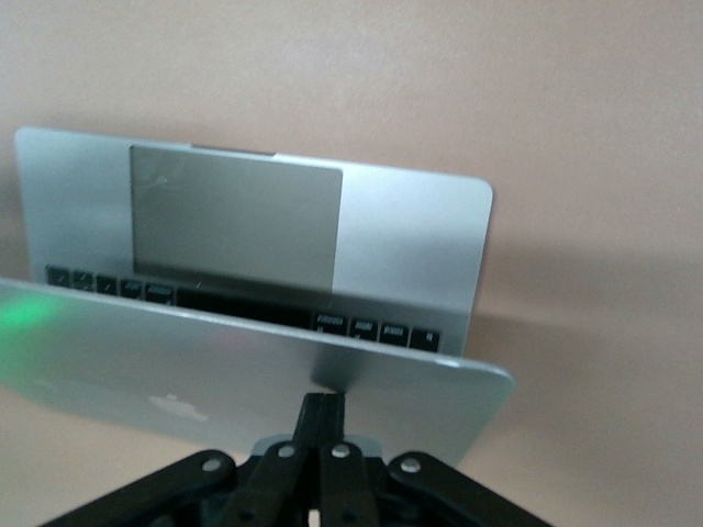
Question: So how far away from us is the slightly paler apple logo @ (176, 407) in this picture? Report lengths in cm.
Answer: approx. 22.2 cm

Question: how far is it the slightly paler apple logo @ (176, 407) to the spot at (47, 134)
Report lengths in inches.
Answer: approx. 7.8 in

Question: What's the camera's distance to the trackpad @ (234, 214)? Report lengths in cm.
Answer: approx. 26.1 cm

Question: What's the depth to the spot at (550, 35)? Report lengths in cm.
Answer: approx. 21.6 cm

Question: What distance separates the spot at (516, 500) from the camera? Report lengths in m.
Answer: approx. 0.284 m

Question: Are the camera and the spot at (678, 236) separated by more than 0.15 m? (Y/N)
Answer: Y

